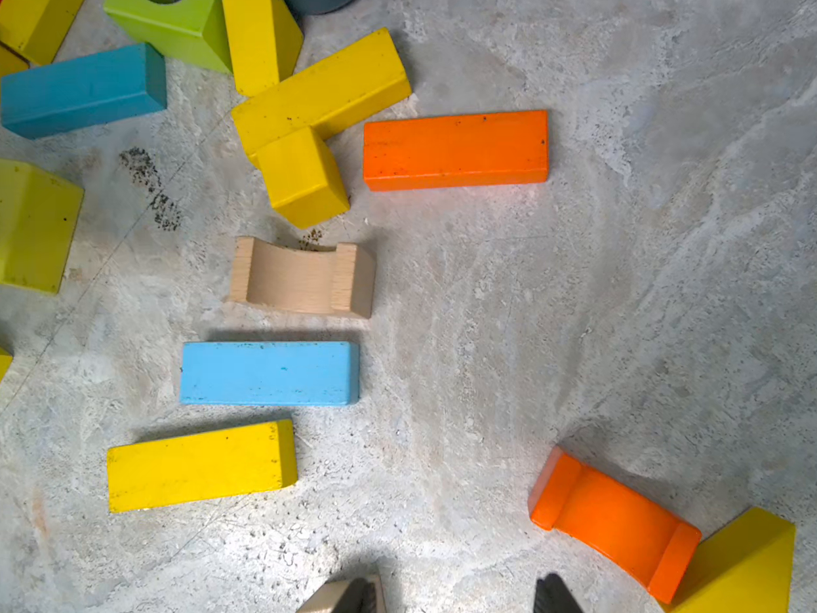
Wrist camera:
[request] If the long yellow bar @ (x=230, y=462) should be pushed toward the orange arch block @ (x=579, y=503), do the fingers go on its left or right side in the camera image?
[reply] Left.
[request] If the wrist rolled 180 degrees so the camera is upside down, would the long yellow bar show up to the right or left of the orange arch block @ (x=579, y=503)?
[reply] Right.
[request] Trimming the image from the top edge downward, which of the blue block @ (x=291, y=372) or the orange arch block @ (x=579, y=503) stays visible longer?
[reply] The orange arch block.
